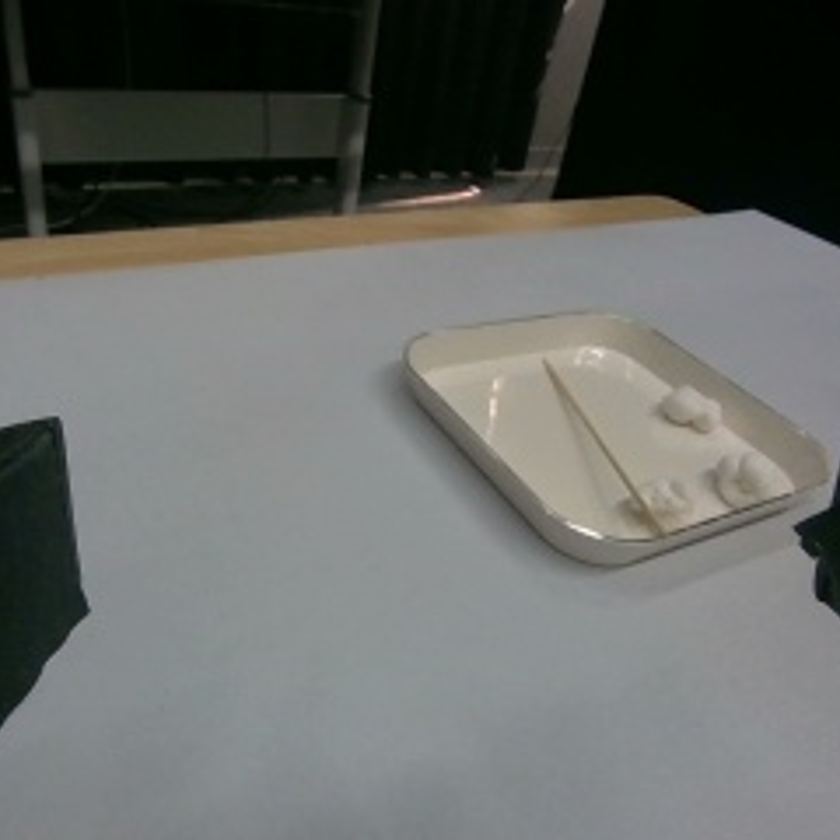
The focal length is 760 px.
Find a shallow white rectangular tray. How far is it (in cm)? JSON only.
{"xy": [491, 393], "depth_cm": 36.2}
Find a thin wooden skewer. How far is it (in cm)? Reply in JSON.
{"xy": [561, 390], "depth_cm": 37.2}
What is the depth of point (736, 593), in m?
0.28
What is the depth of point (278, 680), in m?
0.22
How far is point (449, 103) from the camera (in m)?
2.40
